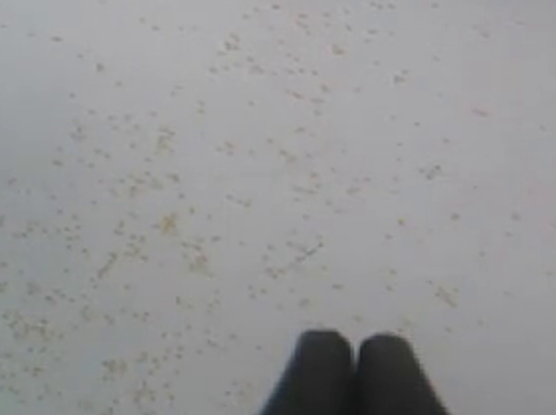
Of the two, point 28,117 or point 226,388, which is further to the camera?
point 28,117

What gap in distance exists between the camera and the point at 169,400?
389mm

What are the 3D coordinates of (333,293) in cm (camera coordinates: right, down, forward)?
(2.3, 3.5, 39.8)

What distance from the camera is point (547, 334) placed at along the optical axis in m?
0.388

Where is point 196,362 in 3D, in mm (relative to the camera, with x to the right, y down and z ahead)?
(-32, 61, 393)

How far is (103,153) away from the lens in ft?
1.388

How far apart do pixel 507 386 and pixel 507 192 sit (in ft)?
0.267

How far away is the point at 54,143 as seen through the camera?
426 mm

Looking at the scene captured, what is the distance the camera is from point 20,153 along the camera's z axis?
42.5 cm

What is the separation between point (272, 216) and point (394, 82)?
82 millimetres

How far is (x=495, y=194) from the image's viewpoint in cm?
40.7

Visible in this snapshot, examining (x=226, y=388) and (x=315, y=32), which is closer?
(x=226, y=388)

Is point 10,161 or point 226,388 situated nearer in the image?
point 226,388

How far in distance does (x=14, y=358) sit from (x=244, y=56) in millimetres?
158

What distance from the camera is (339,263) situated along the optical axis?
402 millimetres

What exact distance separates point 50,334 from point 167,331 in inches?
1.81

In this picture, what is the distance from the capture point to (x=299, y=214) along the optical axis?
409mm

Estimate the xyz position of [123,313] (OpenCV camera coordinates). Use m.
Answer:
(-0.061, 0.042, 0.401)

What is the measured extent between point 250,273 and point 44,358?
0.086 meters

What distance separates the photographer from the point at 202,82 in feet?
1.414

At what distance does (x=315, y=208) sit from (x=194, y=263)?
55 mm
